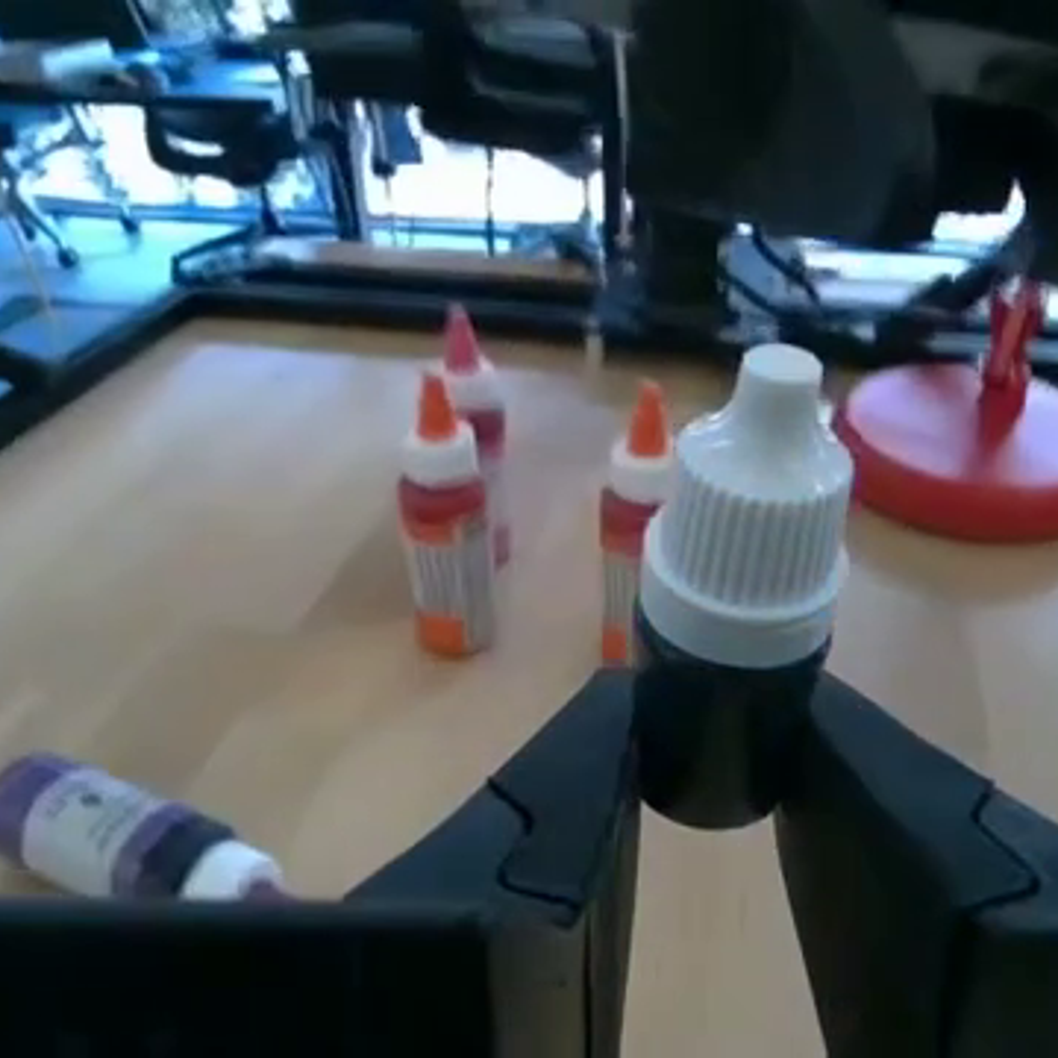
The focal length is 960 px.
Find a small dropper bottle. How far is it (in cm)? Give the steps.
Location: (745, 553)
Edge pixels: (644, 565), (837, 606)
Apparent size = sqrt((837 - 644)^2 + (606 - 565)^2) = 197 px
True size ≈ 1.7 cm
Depth = focal length * true size / apparent size = 960 * 1.7 / 197 = 8.3 cm
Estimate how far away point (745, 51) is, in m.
0.14
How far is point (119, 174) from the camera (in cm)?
350.6
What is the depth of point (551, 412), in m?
0.58
